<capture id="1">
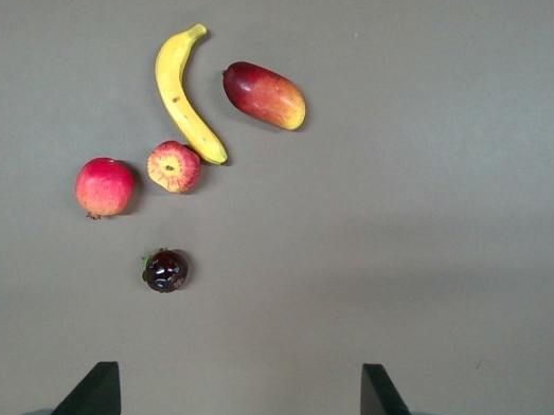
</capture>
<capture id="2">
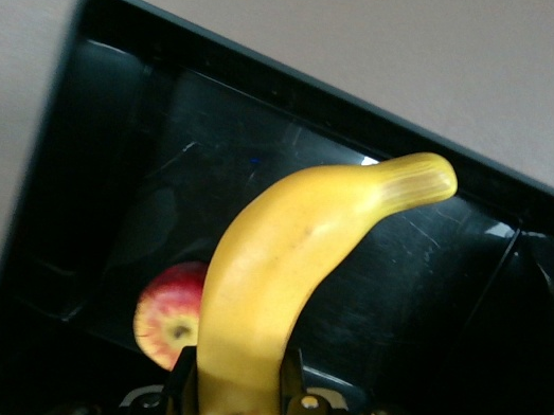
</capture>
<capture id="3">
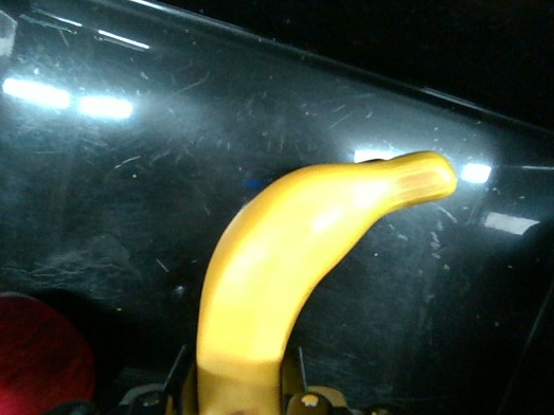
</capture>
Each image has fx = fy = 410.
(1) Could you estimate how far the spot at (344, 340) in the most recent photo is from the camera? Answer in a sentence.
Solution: It's roughly 7 inches from the lens.
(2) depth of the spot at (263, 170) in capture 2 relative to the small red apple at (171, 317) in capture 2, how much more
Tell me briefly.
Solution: About 2 inches.
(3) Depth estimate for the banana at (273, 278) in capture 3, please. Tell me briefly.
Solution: 5 inches.
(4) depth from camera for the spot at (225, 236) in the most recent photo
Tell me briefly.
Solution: 6 inches from the camera.
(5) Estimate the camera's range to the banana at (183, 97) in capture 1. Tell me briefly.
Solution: Close to 22 inches.
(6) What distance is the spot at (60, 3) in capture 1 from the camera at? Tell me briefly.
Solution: About 23 inches from the camera.
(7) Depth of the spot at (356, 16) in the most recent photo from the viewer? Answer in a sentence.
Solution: That's 6 inches.
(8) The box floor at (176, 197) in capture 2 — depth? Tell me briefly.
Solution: About 12 inches from the camera.
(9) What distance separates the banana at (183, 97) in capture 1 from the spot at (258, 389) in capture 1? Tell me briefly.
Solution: Estimated: 18 inches.
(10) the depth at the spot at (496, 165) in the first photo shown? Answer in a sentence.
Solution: The camera is 24 inches from the spot at (496, 165) in the first photo shown.
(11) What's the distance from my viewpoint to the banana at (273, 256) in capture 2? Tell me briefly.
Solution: Looks like 5 inches.
